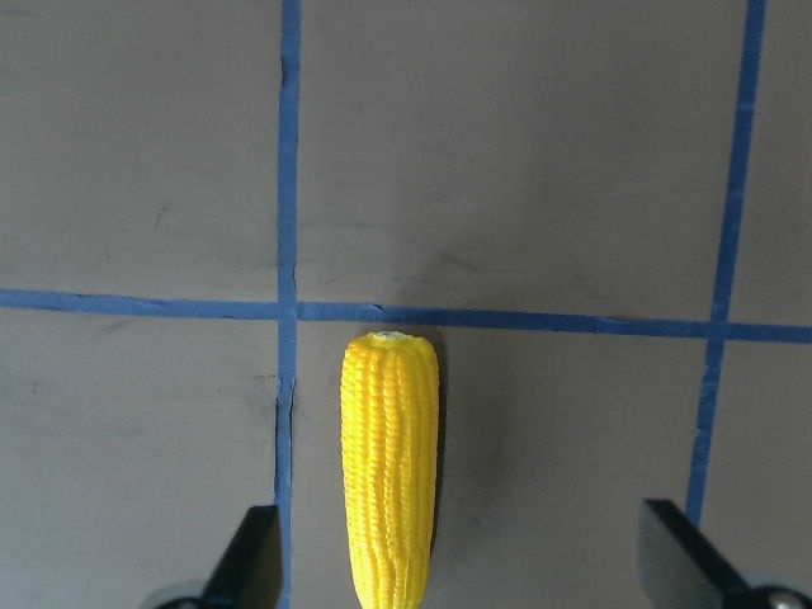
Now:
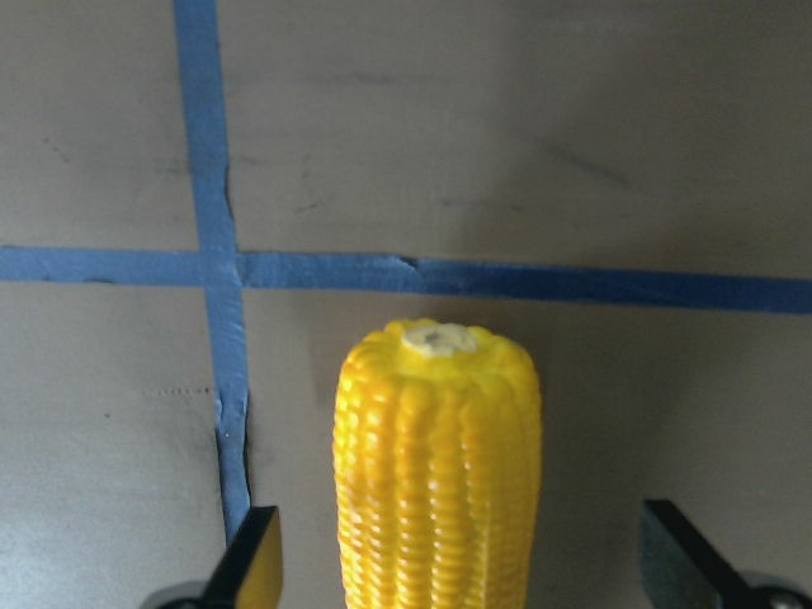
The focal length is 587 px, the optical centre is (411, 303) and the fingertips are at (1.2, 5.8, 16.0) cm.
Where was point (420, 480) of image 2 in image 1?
[379, 389]
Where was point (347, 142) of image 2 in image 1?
[350, 252]
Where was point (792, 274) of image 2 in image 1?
[558, 312]
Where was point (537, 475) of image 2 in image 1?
[436, 400]
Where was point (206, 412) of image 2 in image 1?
[272, 389]
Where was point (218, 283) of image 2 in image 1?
[285, 318]
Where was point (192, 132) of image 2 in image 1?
[280, 247]
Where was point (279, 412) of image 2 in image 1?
[310, 388]
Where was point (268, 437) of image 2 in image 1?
[304, 403]
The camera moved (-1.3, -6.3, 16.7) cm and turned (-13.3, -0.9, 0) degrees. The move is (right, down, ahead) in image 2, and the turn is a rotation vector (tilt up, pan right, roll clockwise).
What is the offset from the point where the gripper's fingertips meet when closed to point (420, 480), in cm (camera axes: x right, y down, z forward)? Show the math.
Same point in image 1: (379, 389)
Lens distortion: small
With the camera's turn undone = (379, 389) rotated by (13.3, 0.9, 0) degrees = (388, 252)
Disparity in y = 252 - 480 = -228 px
Pixels from centre = 252 - 303 = -51 px
Depth = (focal length * move down - pixels from centre * move ahead) / disparity = (587 * (-6.3) - (-51) * 16.7) / (-228) = (-3698.1 - (-851.7)) / (-228) = -2846.4 / (-228) = 12.5 cm
Right of the camera = (x - centre x) * depth / focal length = (420 - 411) * 12.5 / 587 = 0.2 cm
Down from the camera = (y - centre y) * depth / focal length = (480 - 303) * 12.5 / 587 = 3.8 cm
Offset = (right, down, depth) - fingertips = (0.2, 3.8, 12.5) - (1.2, 5.8, 16.0) = (-1.0, -2.0, -3.5) cm
If I closed now, would that point be between the fingertips? no
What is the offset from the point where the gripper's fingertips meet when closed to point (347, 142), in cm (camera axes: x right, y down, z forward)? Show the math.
Same point in image 1: (350, 252)
Lens distortion: small, but there's too little parallax to triangulate reliably
Estimated depth ≈ 14.7 cm
Right of the camera = (x - centre x) * depth / focal length = (347 - 411) * 14.7 / 587 = -1.6 cm
Down from the camera = (y - centre y) * depth / focal length = (142 - 303) * 14.7 / 587 = -4.0 cm
Offset = (right, down, depth) - fingertips = (-1.6, -4.0, 14.7) - (1.2, 5.8, 16.0) = (-2.8, -9.8, -1.3) cm
If I closed now, would that point be between the fingertips? no
